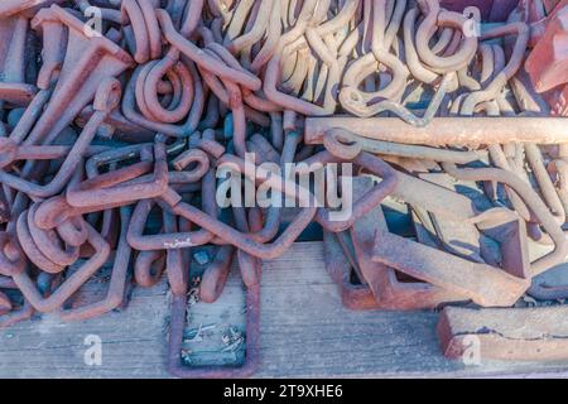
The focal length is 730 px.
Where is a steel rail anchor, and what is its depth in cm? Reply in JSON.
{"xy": [245, 237], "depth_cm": 85.2}
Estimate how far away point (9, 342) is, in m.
0.852
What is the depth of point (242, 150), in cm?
92.4
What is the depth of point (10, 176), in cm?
87.2
